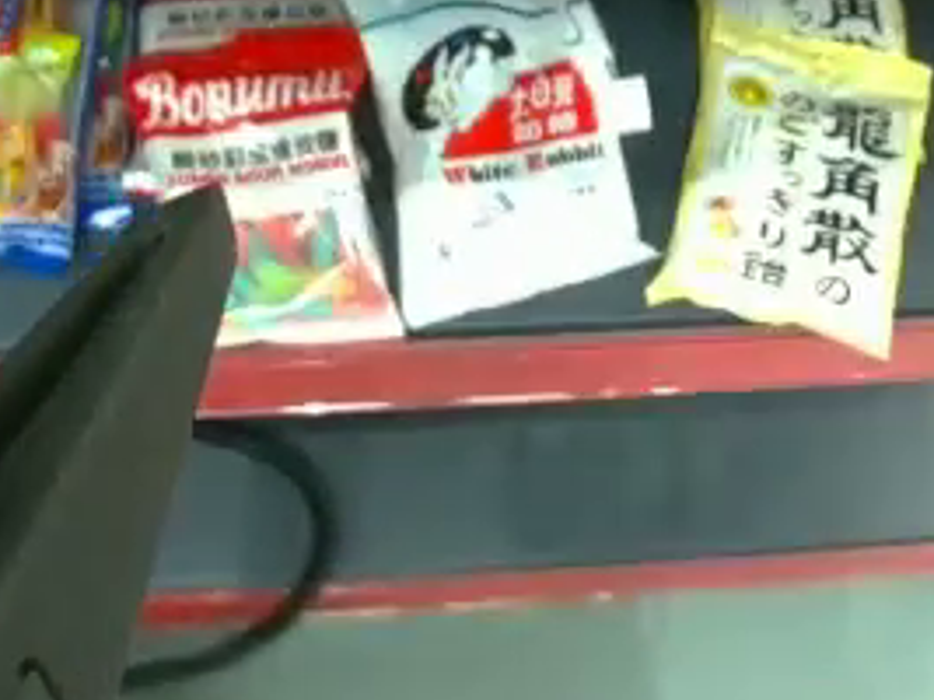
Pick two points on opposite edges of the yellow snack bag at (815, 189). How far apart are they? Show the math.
Physical size ~ 12.2 cm
Opposite edges: (692, 161), (907, 210)
Size in pixels = sqrt((907 - 692)**2 + (210 - 161)**2) = 221 px
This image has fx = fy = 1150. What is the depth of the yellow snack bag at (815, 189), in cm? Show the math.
Distance = focal length * physical size / size in pixels = 1150 * 12.2 / 221 = 63.5 cm
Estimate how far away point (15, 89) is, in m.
0.590
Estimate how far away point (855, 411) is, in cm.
103.8
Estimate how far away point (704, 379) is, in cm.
63.4
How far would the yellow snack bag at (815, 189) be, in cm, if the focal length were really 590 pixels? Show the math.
Distance = focal length * physical size / size in pixels = 590 * 12.2 / 221 = 32.6 cm
